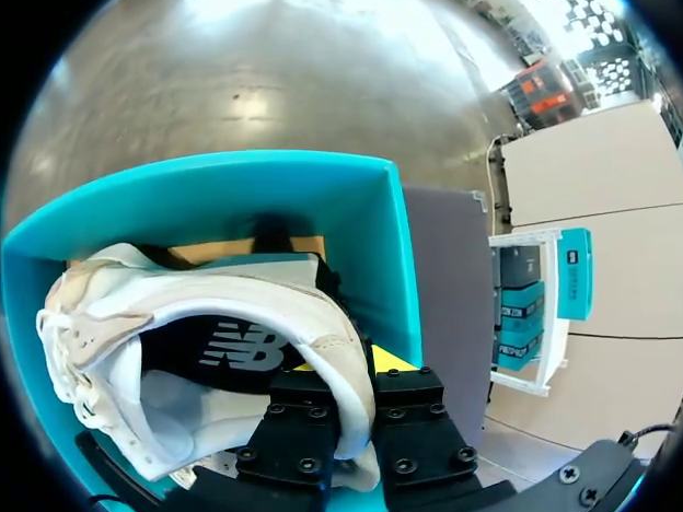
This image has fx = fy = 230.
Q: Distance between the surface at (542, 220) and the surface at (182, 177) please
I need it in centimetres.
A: approx 211.9 centimetres
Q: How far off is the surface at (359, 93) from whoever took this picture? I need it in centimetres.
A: 123.3 centimetres.
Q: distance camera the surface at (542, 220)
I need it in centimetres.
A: It's about 132.9 centimetres away.
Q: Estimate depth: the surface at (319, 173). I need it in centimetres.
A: Roughly 12.1 centimetres from the viewpoint.
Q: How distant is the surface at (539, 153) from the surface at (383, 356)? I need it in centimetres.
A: I get 223.5 centimetres.
